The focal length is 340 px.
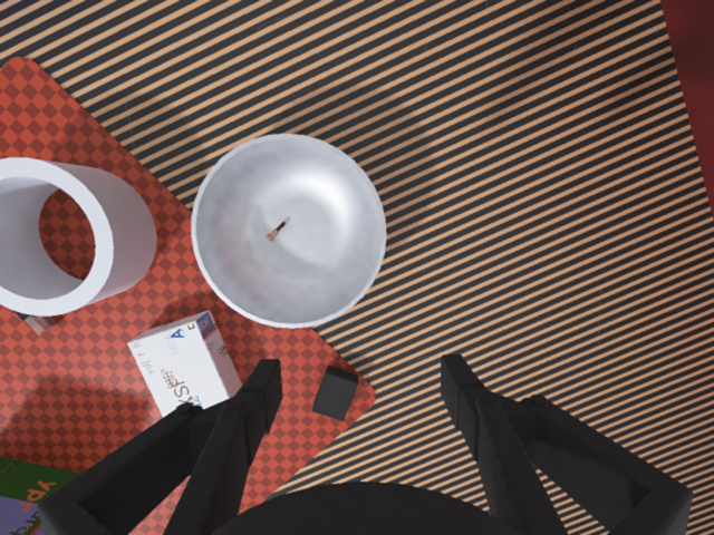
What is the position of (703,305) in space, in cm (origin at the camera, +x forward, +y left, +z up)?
(27.9, -28.6, -3.2)

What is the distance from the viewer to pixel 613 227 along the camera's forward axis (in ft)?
0.870

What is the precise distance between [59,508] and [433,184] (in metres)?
0.248

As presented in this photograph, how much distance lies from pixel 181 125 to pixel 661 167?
0.360 meters

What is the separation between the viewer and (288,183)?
0.809 ft

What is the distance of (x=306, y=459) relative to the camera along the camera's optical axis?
29.4 centimetres

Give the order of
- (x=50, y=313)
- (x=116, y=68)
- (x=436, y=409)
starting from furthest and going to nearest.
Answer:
1. (x=436, y=409)
2. (x=116, y=68)
3. (x=50, y=313)

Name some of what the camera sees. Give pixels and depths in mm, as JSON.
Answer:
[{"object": "bowl", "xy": [311, 240], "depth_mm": 256}, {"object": "block", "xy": [335, 392], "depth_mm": 268}, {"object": "box", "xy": [185, 363], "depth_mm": 248}, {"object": "bolt", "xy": [276, 231], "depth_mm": 249}]

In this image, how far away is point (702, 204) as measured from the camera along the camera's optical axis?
0.264 m

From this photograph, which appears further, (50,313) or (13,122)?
(13,122)

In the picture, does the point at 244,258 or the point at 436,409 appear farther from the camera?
the point at 436,409

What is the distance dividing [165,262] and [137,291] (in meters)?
0.033

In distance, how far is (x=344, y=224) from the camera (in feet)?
0.830

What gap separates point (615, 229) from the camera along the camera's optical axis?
0.871 feet

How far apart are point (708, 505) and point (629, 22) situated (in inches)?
16.69

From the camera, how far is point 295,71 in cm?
23.9

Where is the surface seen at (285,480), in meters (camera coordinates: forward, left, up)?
(0.297, 0.063, -0.188)

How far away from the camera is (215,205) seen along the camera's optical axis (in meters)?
0.230
